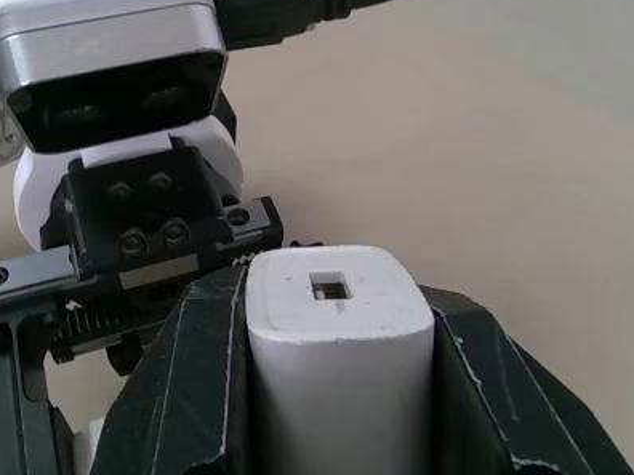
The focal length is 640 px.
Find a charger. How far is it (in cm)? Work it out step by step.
Location: (337, 346)
Endpoints: (268, 418), (426, 416)
Size in the image = sqrt((426 - 268)^2 + (418 - 416)^2) = 158 px
Physical size ≈ 1.8 cm
Depth = focal length * physical size / size in the image = 640 * 1.8 / 158 = 7.3 cm
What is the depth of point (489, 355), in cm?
6.9
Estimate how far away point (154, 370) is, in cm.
6.9
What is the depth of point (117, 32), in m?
0.108
